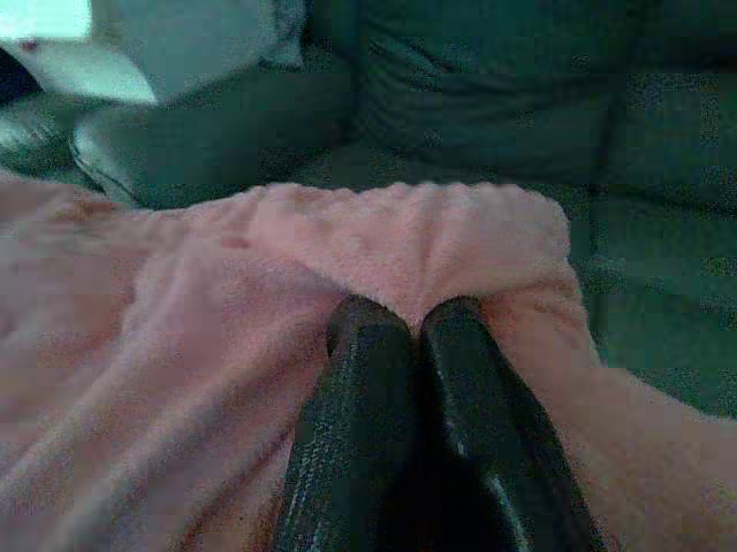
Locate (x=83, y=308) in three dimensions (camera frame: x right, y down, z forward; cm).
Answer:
(-7.5, 1.0, 12.1)

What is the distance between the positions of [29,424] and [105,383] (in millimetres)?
15

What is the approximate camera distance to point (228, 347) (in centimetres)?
9.9

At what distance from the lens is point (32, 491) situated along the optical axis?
7.2 centimetres

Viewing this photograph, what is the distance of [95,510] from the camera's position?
2.81 inches

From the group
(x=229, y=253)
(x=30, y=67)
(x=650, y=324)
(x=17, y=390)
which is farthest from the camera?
(x=30, y=67)

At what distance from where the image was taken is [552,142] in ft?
2.818

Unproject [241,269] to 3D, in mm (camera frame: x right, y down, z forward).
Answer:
(-31, 0, 114)

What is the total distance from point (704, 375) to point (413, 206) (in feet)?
1.753

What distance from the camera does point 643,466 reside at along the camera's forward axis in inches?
2.95

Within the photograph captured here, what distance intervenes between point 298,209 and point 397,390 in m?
0.078

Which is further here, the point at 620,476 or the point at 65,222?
the point at 65,222

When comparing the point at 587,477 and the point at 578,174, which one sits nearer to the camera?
the point at 587,477

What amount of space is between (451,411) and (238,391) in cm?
4.4

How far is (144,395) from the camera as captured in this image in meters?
0.088

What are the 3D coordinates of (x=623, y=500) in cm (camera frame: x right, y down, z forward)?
(3.9, 3.5, 7.0)

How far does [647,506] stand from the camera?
70 mm

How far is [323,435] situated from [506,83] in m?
0.900

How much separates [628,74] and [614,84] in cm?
2.7

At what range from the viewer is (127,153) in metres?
0.639

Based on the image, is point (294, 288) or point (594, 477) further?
point (294, 288)

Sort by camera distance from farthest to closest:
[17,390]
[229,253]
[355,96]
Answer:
1. [355,96]
2. [229,253]
3. [17,390]

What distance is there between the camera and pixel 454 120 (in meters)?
0.880
